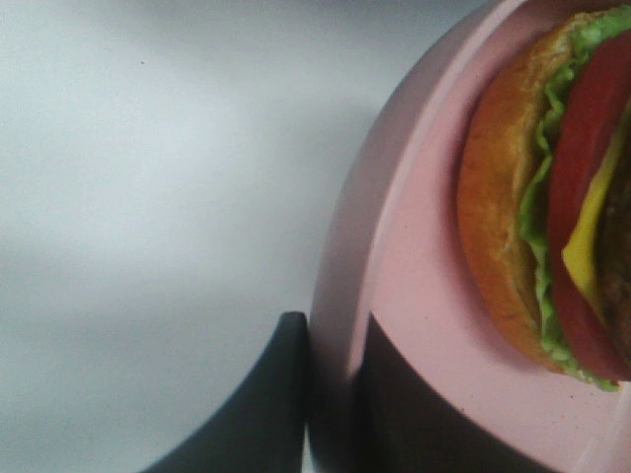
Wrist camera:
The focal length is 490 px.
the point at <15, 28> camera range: 6.8 inches
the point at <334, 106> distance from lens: 10.1 inches
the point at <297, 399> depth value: 3.3 inches
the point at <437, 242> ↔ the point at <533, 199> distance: 1.1 inches
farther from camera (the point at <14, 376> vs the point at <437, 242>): The point at <14, 376>
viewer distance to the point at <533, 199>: 4.7 inches
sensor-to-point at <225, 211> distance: 9.1 inches
